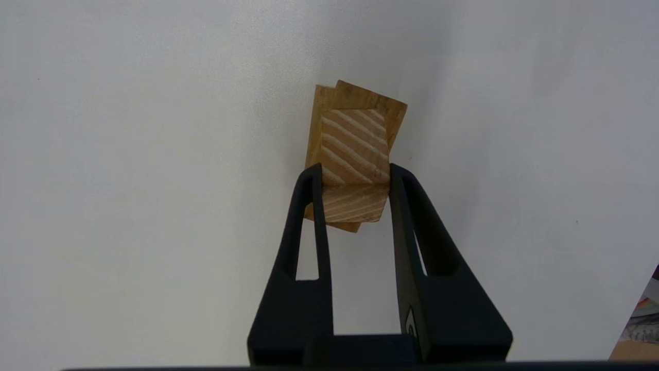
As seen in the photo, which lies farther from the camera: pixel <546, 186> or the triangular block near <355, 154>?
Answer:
pixel <546, 186>
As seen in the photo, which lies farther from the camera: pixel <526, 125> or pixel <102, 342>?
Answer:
pixel <102, 342>
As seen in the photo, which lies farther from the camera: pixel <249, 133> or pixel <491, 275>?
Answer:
pixel <491, 275>
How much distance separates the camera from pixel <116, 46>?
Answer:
0.157 m
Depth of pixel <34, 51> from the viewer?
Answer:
0.156 m
